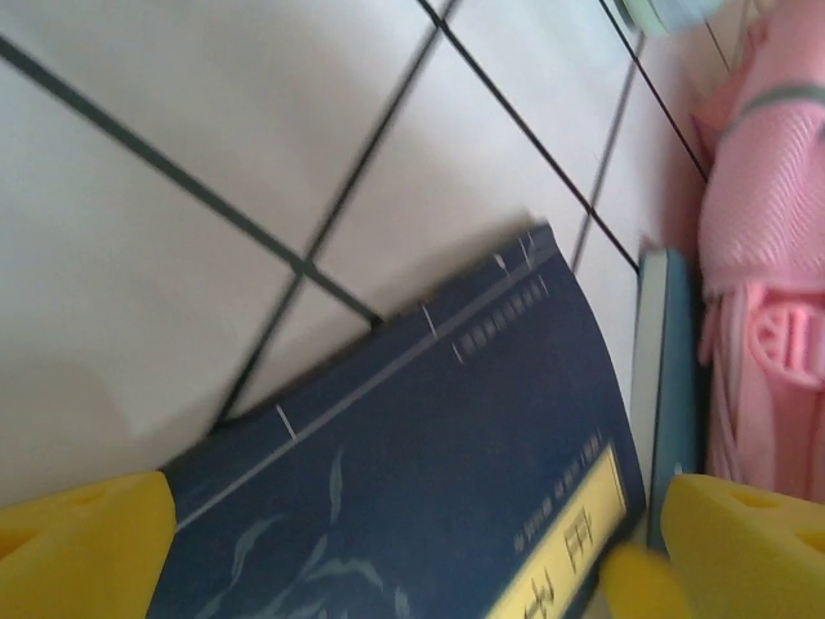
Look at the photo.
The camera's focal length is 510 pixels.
In the photo, does the yellow title label located at (543, 589) need to be moved right or left to come in line with the stationary gripper?
=> left
Hey, the place where the book located at (447, 473) is: how would the yellow title label located at (543, 589) have to move to get there, in the camera's left/right, up/down and forward/back? Give it in millimeters. Positive means right and up and forward.
=> [-32, 44, -23]
